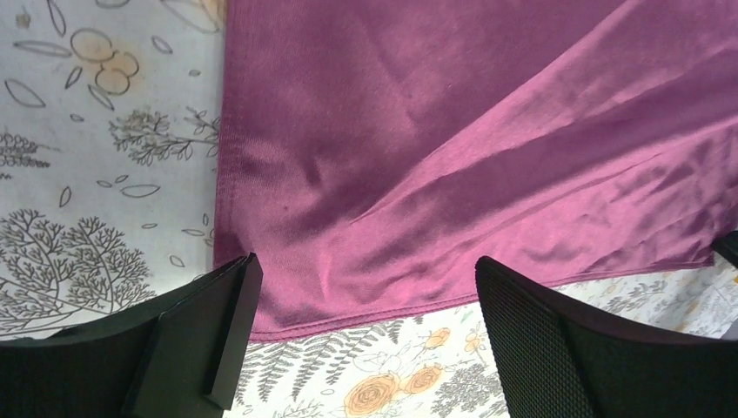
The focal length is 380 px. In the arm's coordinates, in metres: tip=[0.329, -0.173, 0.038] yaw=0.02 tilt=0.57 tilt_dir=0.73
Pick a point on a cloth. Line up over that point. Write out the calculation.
Cloth: pixel (452, 132)
Where the gripper would land: (340, 229)
Offset right in the picture ≈ 0.055 m
Offset up in the picture ≈ 0.038 m
Picture right, in the arm's axes = (cos(yaw), sin(yaw)) = (cos(0.02), sin(0.02)) = (1.000, 0.020)
Picture up, in the arm's axes = (-sin(yaw), cos(yaw)) = (-0.020, 1.000)
Move = offset right × picture right + offset up × picture up = 0.055 × (1.000, 0.020) + 0.038 × (-0.020, 1.000) = (0.054, 0.039) m
Target = tip + move = (0.329, -0.173) + (0.054, 0.039) = (0.383, -0.134) m
Length of the move = √(0.054² + 0.039²) = 0.067 m
Lined up before moving (within 0.02 m)? 0.067 ≥ 0.02, so no
